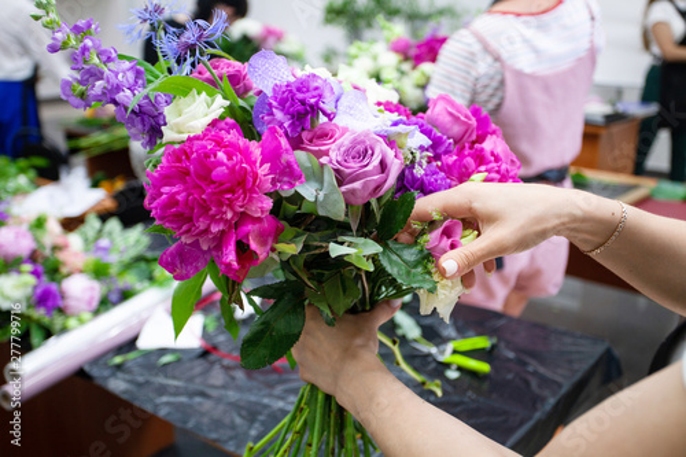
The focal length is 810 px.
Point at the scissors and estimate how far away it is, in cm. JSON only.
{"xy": [458, 347], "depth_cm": 134.6}
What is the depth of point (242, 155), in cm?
83.9
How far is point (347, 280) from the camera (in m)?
0.94
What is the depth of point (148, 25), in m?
0.90
